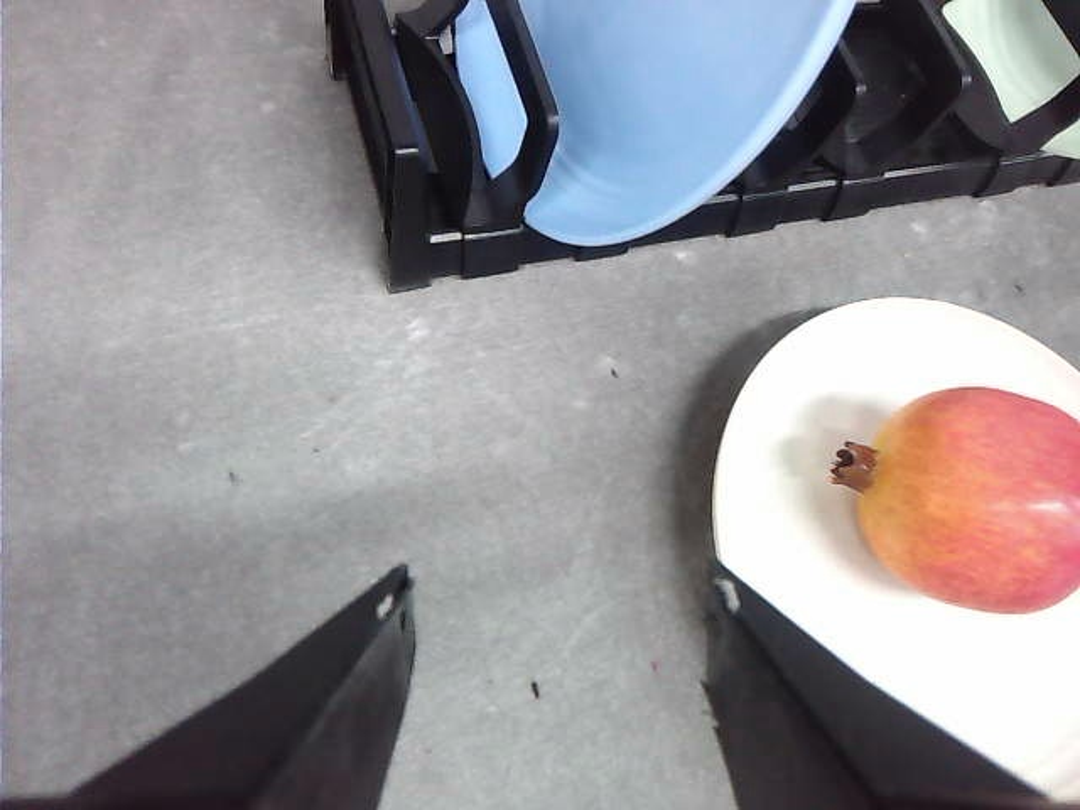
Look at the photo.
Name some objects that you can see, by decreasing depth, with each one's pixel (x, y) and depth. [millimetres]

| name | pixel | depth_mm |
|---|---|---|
| black dish rack | [900, 112] | 345 |
| white plate | [1008, 687] | 293 |
| light blue plate | [662, 103] | 273 |

